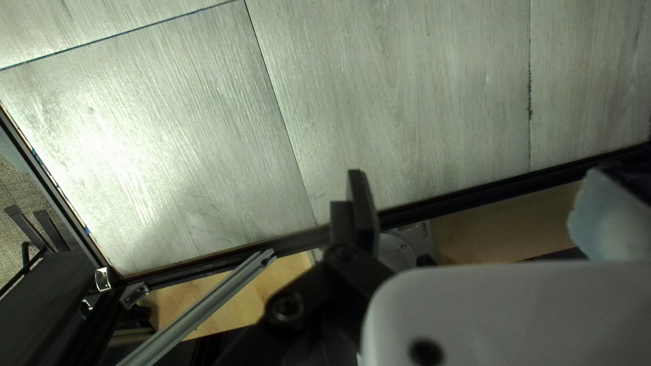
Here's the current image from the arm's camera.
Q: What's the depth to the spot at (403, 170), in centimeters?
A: 49.3
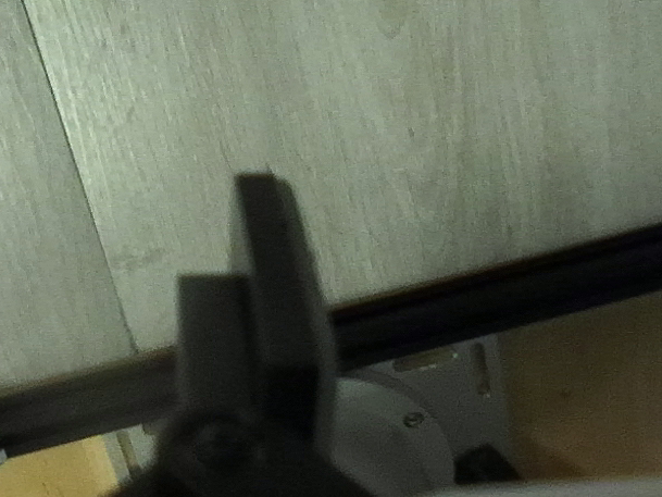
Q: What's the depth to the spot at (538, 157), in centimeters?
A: 51.0
